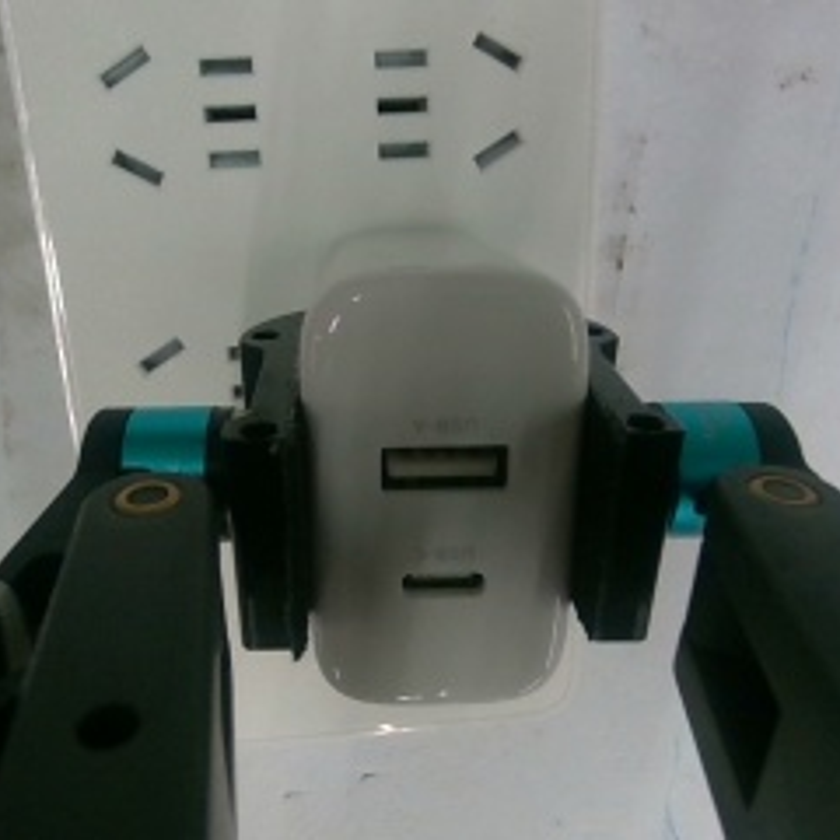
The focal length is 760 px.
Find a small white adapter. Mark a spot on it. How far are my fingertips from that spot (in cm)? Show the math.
Where the fingertips would meet: pixel (419, 463), depth ≈ 11.2 cm
Small white adapter: pixel (446, 334), depth ≈ 7.0 cm
Forward = object depth - fingertip depth = 7.0 - 11.2 = -4.2 cm
Right of the fingertips ≈ -0.1 cm
Down from the fingertips ≈ -1.4 cm
Straight-line distance = sqrt(forward^2 + right^2 + down^2) = sqrt((-4.2)^2 + (-0.1)^2 + (-1.4)^2) = 4.4 cm
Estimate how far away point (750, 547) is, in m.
0.06
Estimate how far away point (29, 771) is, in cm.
4.2
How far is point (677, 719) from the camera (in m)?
0.19
